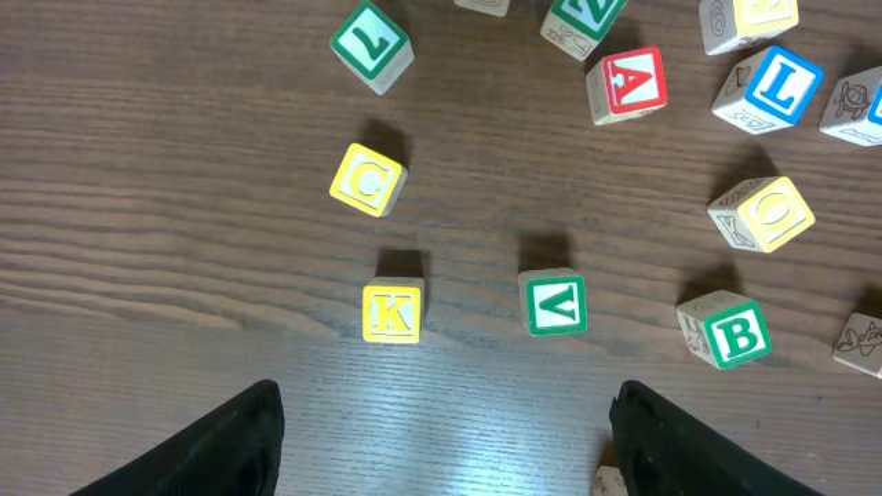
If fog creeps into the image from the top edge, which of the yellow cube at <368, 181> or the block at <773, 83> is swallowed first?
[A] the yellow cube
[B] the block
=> B
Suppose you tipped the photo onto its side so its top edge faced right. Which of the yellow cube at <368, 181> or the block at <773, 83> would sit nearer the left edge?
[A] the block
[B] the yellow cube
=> B
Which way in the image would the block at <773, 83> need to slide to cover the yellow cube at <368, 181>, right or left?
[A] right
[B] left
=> B
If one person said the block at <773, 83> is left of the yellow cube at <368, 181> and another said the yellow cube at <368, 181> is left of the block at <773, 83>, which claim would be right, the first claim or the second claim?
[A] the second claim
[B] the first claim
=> A
